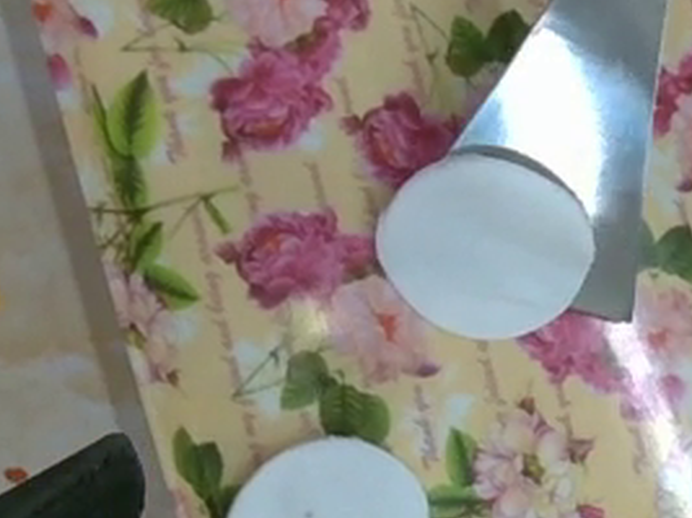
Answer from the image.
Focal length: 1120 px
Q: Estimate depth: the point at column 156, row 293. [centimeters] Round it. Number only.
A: 34
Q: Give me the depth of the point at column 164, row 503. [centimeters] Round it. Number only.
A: 34
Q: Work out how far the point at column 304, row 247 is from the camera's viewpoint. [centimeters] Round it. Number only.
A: 34
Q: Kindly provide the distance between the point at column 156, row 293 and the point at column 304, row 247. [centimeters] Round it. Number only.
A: 5
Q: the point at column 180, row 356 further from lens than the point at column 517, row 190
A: yes
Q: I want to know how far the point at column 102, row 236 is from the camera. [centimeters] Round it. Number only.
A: 32
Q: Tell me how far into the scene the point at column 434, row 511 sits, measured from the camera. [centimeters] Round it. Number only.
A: 34
